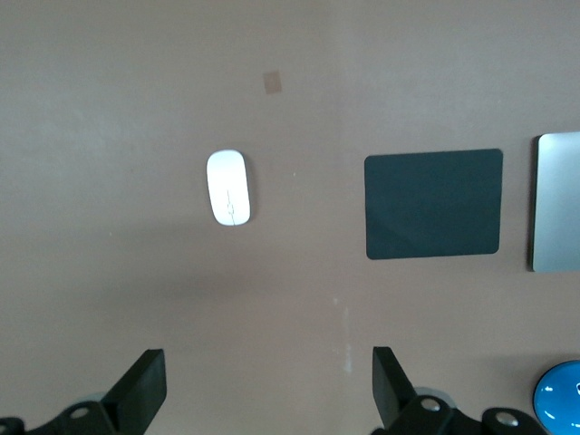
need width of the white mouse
Maybe 5.8 centimetres.
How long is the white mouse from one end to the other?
Around 11.6 centimetres long.
